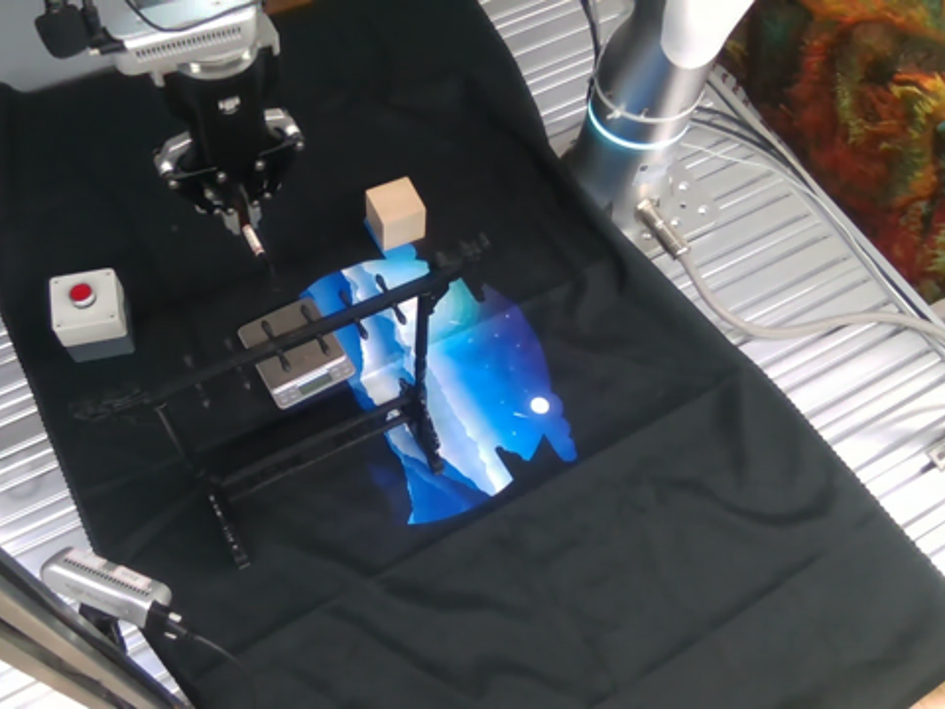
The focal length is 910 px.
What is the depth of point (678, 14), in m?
0.894
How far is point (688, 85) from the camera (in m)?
1.003
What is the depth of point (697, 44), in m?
0.942
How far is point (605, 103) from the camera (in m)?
1.061
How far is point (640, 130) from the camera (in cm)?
105.9
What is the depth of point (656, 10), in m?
0.915
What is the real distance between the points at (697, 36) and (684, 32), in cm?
2.1
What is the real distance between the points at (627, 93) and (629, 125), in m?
0.044
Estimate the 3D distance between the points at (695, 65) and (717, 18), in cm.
6.8
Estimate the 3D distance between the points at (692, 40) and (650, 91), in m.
0.084
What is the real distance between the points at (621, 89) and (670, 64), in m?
0.072
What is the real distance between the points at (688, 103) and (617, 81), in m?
0.086
